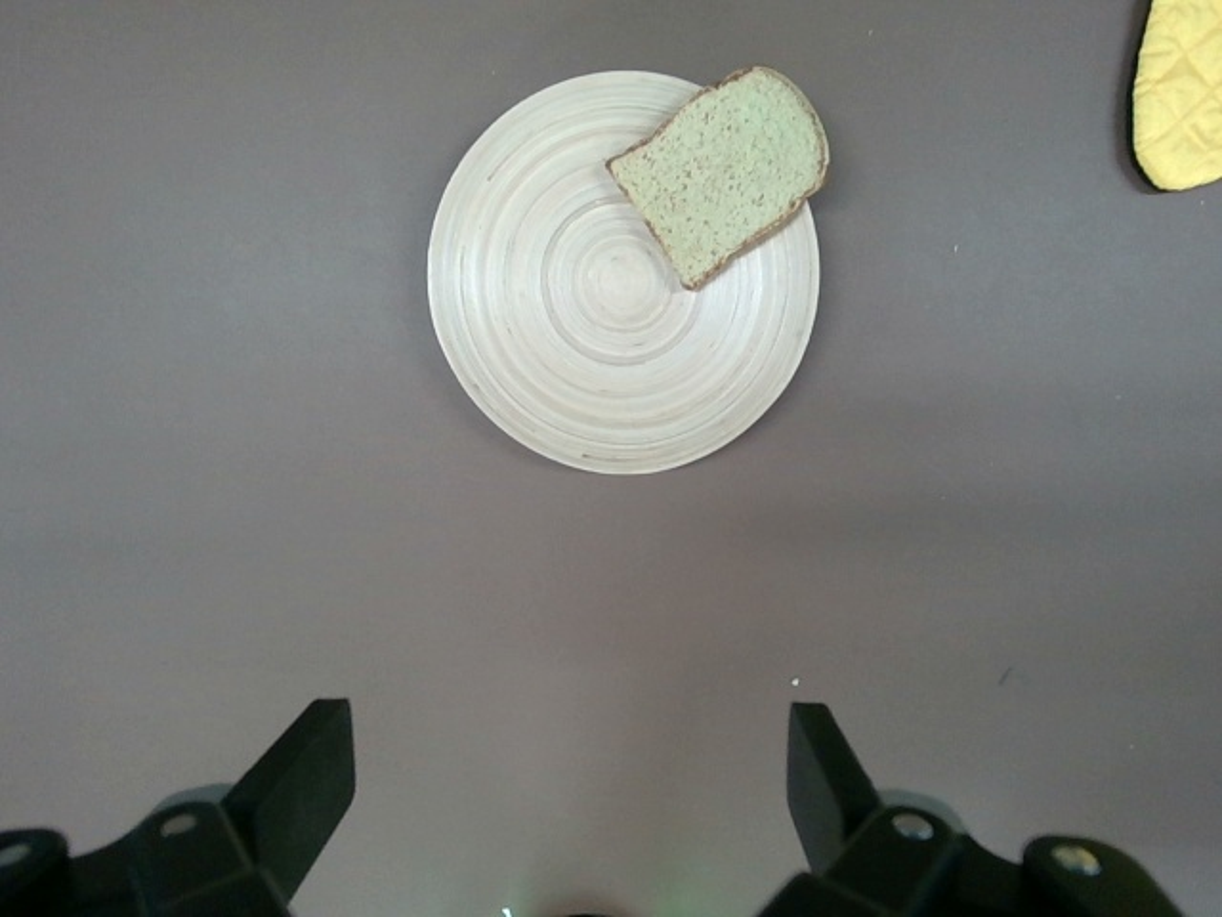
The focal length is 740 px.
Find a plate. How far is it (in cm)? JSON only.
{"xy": [617, 371], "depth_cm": 60.8}
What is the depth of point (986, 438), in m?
0.623
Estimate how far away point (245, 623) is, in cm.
66.7
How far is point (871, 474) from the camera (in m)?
0.633
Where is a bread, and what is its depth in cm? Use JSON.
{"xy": [728, 170], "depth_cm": 54.1}
